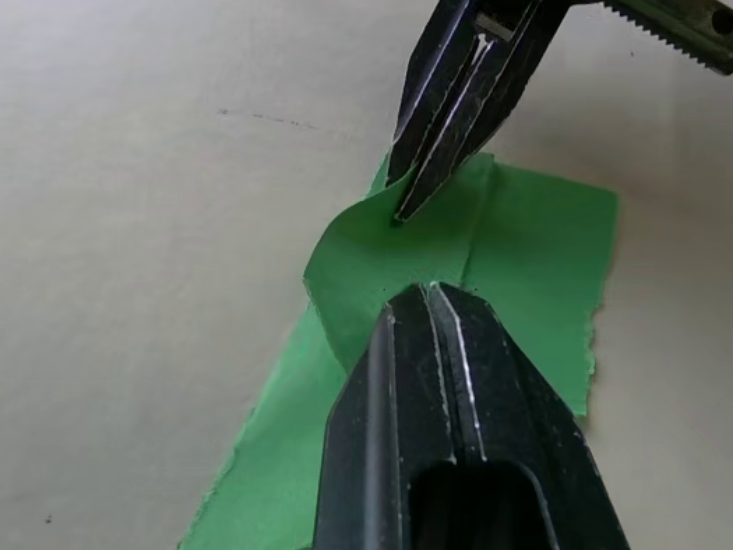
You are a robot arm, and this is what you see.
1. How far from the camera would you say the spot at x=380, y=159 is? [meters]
0.171 m
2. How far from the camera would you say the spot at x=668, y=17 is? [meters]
0.133 m
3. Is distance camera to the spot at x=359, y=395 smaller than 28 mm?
no
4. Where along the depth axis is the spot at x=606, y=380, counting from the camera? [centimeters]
13.7 cm
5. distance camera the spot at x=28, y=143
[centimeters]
16.2 cm
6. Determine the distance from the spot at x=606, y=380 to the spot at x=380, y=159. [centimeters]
9.0 cm
